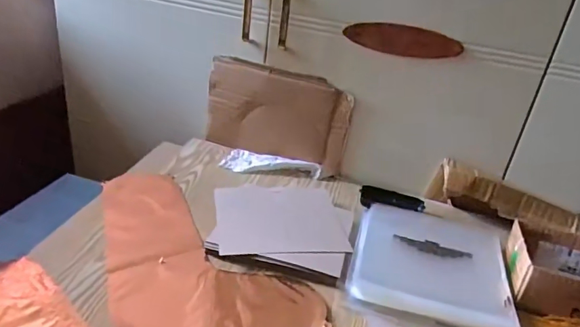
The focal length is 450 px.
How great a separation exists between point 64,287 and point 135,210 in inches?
7.13

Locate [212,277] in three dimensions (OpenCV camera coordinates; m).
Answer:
(-0.104, 0.153, 0.611)

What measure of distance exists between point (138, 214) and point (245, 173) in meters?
0.223

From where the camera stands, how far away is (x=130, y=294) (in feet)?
1.857

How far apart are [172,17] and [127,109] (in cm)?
26.2

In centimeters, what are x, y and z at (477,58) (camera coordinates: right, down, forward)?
(32.3, -18.1, 78.4)

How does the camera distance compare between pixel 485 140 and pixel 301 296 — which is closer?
pixel 301 296

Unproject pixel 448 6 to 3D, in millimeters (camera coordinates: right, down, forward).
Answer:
(270, -266, 772)

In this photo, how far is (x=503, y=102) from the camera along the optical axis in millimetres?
791

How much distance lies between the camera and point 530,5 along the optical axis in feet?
2.369

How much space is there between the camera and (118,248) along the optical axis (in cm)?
63.8

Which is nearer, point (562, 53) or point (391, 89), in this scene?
point (562, 53)

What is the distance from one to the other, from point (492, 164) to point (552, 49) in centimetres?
21.6

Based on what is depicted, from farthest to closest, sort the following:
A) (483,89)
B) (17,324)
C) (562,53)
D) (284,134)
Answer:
(284,134)
(483,89)
(562,53)
(17,324)

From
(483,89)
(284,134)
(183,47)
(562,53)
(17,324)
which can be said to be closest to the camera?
(17,324)

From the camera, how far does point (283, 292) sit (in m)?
0.600

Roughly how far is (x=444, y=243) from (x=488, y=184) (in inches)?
6.61

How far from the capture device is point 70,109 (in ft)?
3.622

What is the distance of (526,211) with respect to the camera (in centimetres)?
79.2

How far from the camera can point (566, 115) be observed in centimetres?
76.6

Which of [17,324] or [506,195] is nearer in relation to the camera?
[17,324]

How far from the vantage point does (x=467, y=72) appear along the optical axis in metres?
0.798

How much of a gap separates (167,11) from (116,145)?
0.367 m
